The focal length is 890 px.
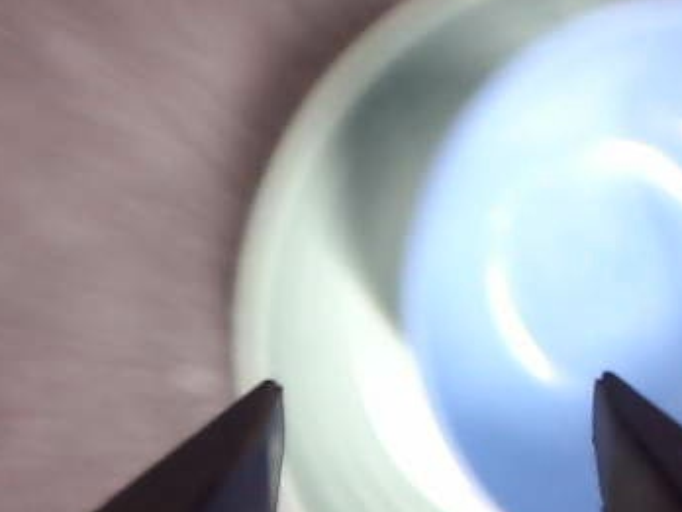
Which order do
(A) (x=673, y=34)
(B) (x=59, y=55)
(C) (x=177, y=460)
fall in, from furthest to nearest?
(B) (x=59, y=55) → (A) (x=673, y=34) → (C) (x=177, y=460)

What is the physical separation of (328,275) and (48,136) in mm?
83

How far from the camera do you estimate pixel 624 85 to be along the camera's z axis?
24.1 centimetres

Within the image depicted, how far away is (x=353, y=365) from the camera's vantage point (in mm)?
250

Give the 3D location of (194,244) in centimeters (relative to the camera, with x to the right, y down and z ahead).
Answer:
(-4.0, -0.3, 25.1)

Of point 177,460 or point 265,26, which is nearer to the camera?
point 177,460

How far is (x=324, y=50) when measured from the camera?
249 mm

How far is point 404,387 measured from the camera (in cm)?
25.4

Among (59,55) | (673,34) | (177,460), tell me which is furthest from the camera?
(59,55)

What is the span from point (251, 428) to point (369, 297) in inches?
5.58

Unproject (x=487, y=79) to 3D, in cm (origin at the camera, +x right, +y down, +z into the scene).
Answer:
(4.2, -5.1, 25.0)

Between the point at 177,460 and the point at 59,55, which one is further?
the point at 59,55

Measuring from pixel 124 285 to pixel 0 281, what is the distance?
0.03m

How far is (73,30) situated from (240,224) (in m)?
0.07

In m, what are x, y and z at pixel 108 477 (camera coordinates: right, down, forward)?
(-0.062, 0.059, 0.256)

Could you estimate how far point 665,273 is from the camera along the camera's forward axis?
0.26 m

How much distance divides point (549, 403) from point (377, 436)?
1.96 inches

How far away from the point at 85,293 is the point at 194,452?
155 millimetres

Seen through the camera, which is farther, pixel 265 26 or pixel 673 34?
pixel 265 26

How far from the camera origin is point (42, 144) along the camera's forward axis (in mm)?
245

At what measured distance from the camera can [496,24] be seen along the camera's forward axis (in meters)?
0.25

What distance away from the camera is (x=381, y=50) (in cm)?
24.0

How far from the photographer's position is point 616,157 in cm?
25.1
